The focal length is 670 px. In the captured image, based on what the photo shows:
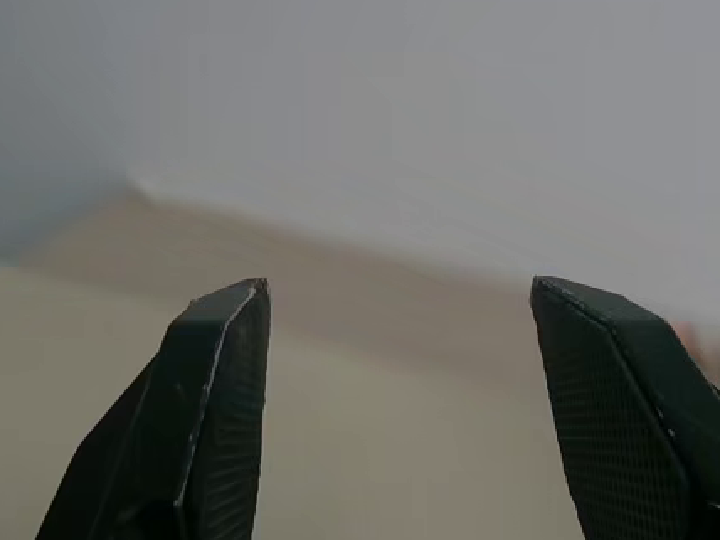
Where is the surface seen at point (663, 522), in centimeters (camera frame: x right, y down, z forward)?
(2.9, 2.4, 6.4)

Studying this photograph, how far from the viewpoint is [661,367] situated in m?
0.07

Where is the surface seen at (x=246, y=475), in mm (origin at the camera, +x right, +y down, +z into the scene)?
(-14, 24, 79)

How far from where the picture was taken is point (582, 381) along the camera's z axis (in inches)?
3.26

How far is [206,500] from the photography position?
64 mm

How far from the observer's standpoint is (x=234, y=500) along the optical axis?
0.07 meters

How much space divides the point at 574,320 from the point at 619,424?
0.65 inches

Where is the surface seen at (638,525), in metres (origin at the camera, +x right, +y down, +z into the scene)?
(0.028, 0.026, 0.068)

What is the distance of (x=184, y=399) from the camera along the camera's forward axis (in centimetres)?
6.6

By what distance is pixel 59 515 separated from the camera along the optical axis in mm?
61

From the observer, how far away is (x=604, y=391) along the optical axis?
0.247 feet

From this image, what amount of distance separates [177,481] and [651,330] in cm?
5.3

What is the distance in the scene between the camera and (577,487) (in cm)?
8.6

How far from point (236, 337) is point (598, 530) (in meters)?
0.05

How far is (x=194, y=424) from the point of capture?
64 millimetres
